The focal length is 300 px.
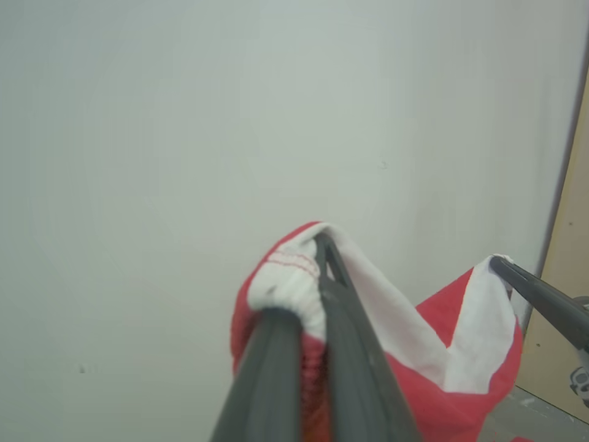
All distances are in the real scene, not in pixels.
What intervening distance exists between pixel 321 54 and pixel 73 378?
48.2 cm

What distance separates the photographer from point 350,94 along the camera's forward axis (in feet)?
1.441

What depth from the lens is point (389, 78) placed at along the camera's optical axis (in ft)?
1.559

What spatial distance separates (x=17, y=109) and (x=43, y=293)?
169mm

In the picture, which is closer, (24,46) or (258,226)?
(24,46)

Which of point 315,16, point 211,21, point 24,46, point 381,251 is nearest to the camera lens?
point 24,46

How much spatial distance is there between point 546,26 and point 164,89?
987 mm

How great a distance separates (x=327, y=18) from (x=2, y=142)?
388mm

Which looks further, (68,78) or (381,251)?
(381,251)

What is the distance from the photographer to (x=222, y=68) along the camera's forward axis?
0.332 meters

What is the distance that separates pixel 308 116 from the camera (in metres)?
0.408

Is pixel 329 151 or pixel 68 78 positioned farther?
pixel 329 151

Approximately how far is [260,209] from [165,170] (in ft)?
0.412

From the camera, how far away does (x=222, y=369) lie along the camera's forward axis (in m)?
0.405

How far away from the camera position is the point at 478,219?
72.6 centimetres

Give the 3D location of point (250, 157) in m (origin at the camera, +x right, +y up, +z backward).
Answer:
(-0.055, 0.080, -0.373)

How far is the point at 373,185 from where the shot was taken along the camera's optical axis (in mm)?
505

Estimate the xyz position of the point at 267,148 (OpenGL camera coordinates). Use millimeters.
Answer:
(-35, 94, -383)

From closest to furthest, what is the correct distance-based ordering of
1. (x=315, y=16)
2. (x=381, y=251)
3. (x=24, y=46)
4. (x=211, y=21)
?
(x=24, y=46) → (x=211, y=21) → (x=315, y=16) → (x=381, y=251)

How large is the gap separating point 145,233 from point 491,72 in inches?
29.93

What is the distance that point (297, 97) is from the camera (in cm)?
39.2

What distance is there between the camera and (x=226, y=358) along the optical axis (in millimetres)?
405

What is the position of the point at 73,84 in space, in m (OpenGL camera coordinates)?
(-0.202, 0.125, -0.263)
